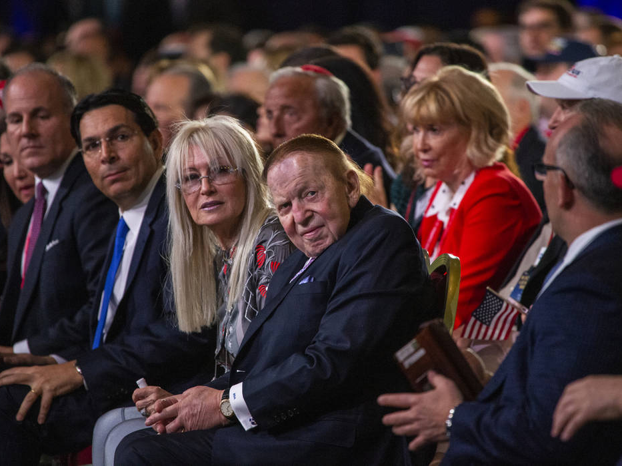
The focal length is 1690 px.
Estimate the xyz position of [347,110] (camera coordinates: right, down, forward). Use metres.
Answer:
(0.18, -0.61, 8.41)

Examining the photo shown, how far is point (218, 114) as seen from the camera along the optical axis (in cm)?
646

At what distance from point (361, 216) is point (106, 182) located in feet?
6.60

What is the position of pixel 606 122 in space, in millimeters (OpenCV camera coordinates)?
(671, -252, 3829)

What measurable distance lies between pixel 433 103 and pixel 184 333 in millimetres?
1475

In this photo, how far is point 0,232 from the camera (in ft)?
27.9

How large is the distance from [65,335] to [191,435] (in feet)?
6.70

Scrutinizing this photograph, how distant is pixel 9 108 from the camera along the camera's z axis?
7.97 meters

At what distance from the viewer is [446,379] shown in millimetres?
4128

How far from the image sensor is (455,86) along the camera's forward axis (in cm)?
692

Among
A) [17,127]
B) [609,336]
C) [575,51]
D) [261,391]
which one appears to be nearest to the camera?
[609,336]

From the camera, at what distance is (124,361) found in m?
6.31

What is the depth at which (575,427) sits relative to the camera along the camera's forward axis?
134 inches

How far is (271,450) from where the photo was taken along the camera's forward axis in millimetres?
4824

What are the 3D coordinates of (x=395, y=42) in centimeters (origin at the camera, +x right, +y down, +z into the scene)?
(90, -204, 1805)

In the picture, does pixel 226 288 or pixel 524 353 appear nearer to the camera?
pixel 524 353

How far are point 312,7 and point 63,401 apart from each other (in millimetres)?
19638

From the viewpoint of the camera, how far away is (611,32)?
14.0m

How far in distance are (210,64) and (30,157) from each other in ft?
22.9

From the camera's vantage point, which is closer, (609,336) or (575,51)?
(609,336)

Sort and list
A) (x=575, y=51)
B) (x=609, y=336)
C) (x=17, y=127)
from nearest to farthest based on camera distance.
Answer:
(x=609, y=336), (x=17, y=127), (x=575, y=51)

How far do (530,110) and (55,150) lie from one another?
10.8 ft
